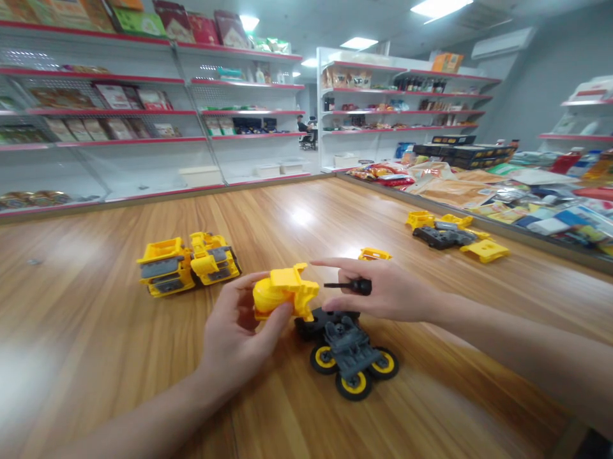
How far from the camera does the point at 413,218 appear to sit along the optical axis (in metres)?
0.46

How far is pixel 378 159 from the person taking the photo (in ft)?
11.83

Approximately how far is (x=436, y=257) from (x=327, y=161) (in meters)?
3.13

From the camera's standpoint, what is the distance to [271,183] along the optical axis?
870 millimetres

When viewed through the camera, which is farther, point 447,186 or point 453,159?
point 453,159

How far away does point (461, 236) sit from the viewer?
38.9 cm

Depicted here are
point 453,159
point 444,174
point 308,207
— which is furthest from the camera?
point 453,159

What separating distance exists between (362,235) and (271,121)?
9.107 feet

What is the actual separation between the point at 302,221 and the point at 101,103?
2.52 meters

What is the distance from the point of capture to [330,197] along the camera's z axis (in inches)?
26.54

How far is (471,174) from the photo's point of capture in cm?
67.4

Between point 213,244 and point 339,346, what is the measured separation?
10.67 inches

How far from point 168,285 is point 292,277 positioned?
20.5 cm

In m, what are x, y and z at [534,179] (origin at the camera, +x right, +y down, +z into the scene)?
(0.734, -0.213, 0.598)

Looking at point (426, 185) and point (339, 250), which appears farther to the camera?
point (426, 185)

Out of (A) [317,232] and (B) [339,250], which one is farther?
(A) [317,232]

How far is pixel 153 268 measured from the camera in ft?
0.95

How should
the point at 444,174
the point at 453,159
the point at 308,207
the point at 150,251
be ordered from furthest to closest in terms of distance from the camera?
the point at 453,159 → the point at 444,174 → the point at 308,207 → the point at 150,251

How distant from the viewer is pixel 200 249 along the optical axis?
0.980 ft

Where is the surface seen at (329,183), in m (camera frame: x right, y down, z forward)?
(0.095, -0.253, 0.816)

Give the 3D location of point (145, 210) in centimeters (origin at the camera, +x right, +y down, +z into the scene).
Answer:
(-49.8, -7.8, 64.4)

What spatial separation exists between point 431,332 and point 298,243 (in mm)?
294

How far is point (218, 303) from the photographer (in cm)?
19.2
